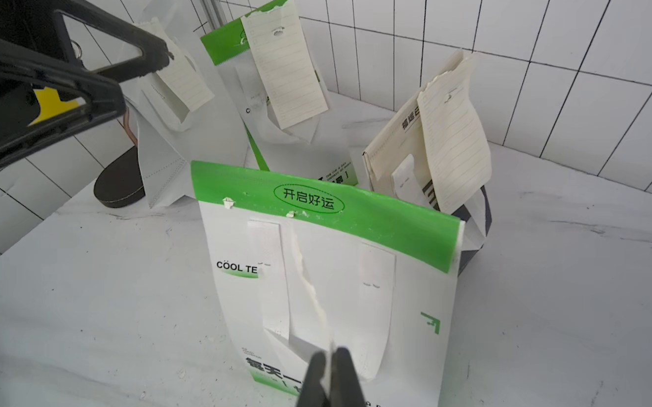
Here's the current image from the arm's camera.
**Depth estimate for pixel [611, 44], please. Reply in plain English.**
From the viewpoint of this photo, pixel [611, 44] is 37.1 cm away.

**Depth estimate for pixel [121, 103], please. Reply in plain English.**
From the viewpoint of this photo, pixel [121, 103] is 15.9 cm away.

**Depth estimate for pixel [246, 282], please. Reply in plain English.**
From the viewpoint of this photo, pixel [246, 282] is 28.2 cm away.

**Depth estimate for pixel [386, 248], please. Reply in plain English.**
From the viewpoint of this photo, pixel [386, 248] is 21.5 cm away.

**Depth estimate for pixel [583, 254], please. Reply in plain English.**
From the viewpoint of this photo, pixel [583, 254] is 42.2 cm away.

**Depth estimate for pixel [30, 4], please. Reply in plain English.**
From the viewpoint of this photo, pixel [30, 4] is 18.0 cm away.

